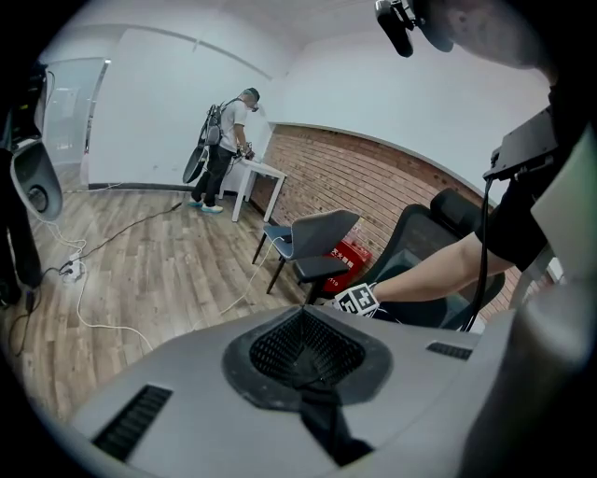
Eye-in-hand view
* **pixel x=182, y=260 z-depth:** 90.7 cm
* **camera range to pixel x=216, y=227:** 143.7 cm
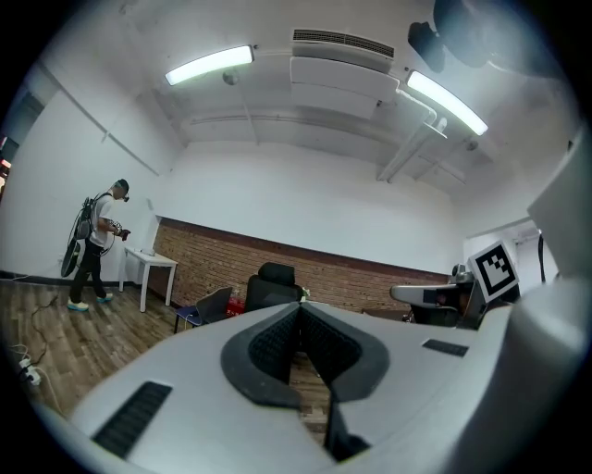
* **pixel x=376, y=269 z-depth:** 182.2 cm
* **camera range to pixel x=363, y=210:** 187.4 cm
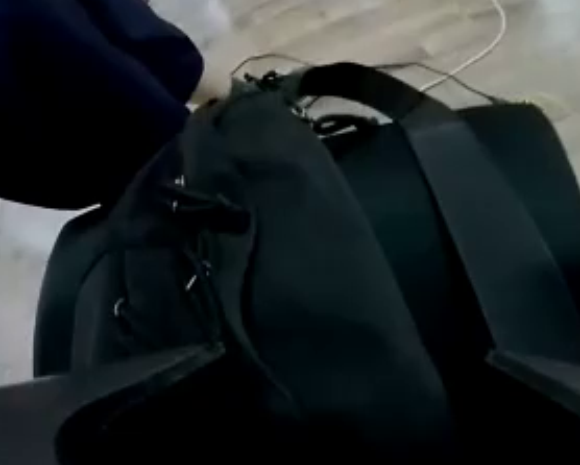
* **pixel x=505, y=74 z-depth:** 58.1 cm
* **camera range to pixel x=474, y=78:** 61.4 cm
